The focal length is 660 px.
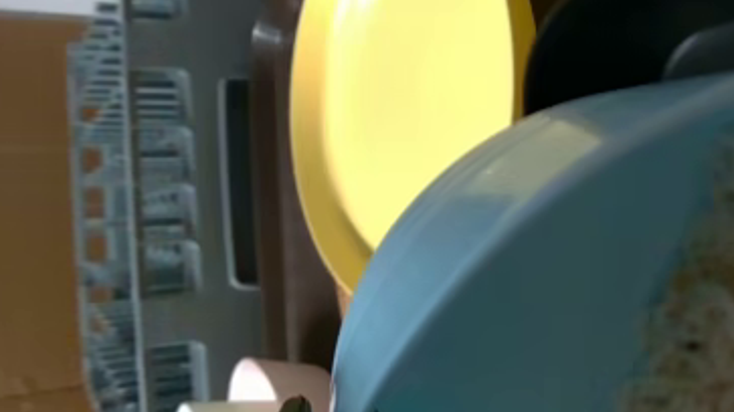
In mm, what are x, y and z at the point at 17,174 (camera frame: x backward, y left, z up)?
(-993, 551, 49)

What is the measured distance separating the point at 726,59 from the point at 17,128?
1.050 m

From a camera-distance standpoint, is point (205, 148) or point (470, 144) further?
point (205, 148)

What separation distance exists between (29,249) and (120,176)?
289mm

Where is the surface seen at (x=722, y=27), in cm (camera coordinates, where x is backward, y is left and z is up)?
(-16.9, -8.8, 4.5)

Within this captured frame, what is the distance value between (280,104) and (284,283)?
0.123 m

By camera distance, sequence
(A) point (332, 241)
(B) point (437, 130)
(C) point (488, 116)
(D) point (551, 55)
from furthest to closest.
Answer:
1. (A) point (332, 241)
2. (B) point (437, 130)
3. (C) point (488, 116)
4. (D) point (551, 55)

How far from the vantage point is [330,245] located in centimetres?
34.4

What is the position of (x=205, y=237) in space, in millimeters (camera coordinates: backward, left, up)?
(-451, 113, -22)

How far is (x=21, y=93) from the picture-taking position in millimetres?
1002

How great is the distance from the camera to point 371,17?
32.2cm

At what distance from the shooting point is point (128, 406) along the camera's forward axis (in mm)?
691

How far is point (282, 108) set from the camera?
439 mm

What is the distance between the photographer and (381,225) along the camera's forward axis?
32.2cm

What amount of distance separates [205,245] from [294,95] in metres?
0.143

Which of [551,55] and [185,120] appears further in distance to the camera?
[185,120]

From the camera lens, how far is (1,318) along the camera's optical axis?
3.195 feet

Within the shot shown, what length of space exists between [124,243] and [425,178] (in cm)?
65.7

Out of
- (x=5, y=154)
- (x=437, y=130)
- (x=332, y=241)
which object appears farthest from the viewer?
(x=5, y=154)

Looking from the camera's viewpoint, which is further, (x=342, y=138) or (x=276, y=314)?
(x=276, y=314)

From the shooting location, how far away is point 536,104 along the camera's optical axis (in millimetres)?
181

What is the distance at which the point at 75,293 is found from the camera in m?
1.016

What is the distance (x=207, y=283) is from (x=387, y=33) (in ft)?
0.754
